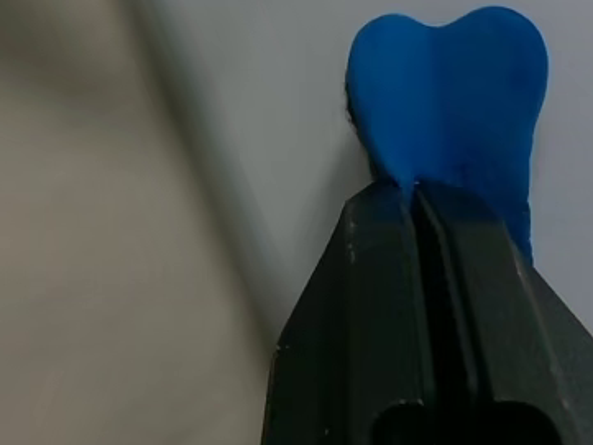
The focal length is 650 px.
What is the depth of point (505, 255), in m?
0.07
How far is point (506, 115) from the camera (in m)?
0.11
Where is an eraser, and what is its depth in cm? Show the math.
Location: (452, 94)
Opposite edges: (352, 119), (532, 136)
Apparent size = √((532 − 352)² + (136 − 119)²) = 181 px
Actual size ≈ 3.1 cm
Distance from the camera = focal length × actual size / apparent size = 650 × 3.1 / 181 = 11.1 cm
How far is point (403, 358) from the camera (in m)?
0.06
